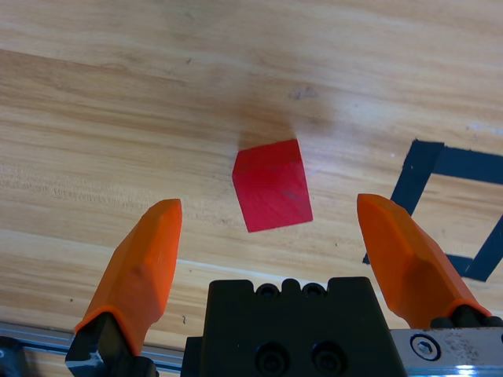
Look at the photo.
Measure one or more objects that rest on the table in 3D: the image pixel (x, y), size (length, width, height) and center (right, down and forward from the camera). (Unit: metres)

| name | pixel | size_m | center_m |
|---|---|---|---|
| red cube | [269, 182] | [0.040, 0.039, 0.042] | [0.013, -0.005, 0.193] |

